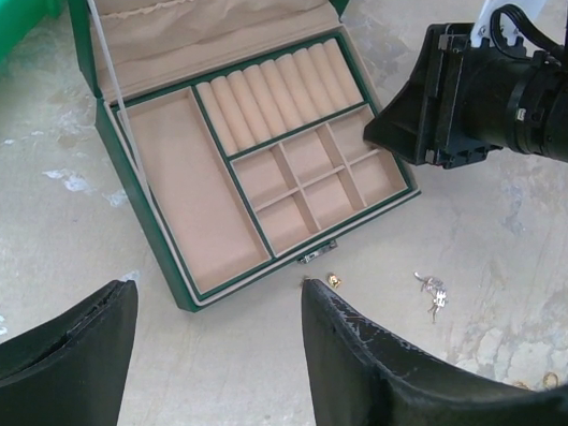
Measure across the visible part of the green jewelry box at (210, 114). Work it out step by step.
Real size ≈ 23.5 cm
Endpoints: (100, 135), (369, 85)
Size in the image = sqrt((369 - 100)^2 + (135 - 85)^2) = 274 px
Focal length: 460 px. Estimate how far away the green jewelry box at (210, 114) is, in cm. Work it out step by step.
Depth = focal length * real size / size in the image = 460 * 23.5 / 274 = 39.5 cm
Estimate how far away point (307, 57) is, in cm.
39.6
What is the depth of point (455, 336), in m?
0.470
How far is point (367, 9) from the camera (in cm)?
49.5
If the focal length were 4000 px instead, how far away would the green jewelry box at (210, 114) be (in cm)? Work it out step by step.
Depth = focal length * real size / size in the image = 4000 * 23.5 / 274 = 343.1 cm
